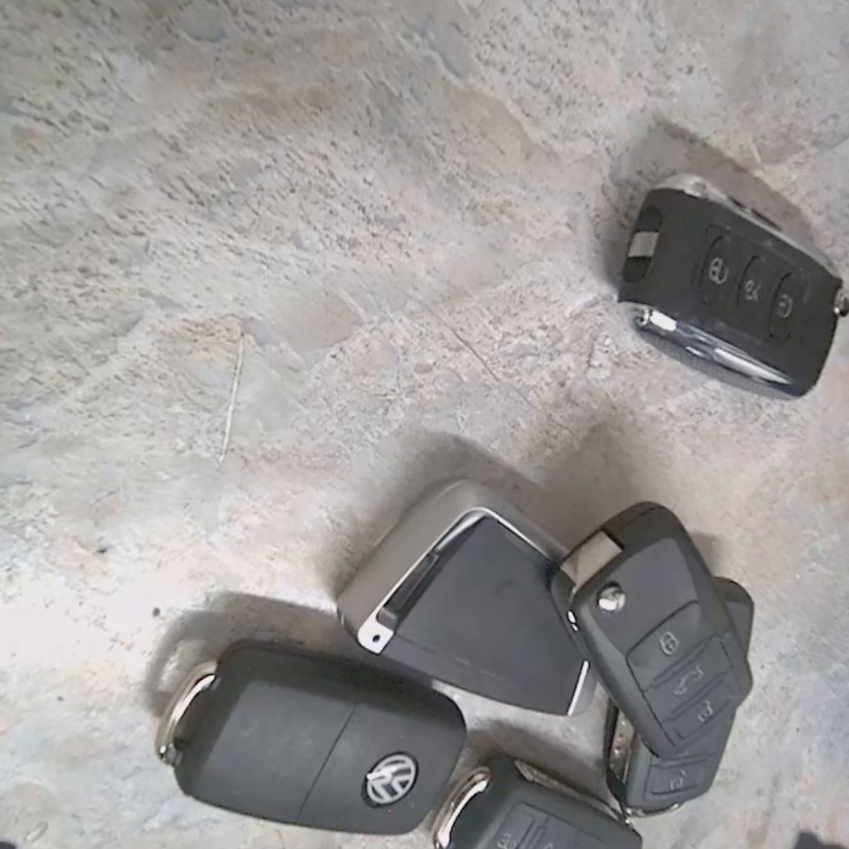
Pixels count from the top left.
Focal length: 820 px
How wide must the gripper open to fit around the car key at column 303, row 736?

34 millimetres

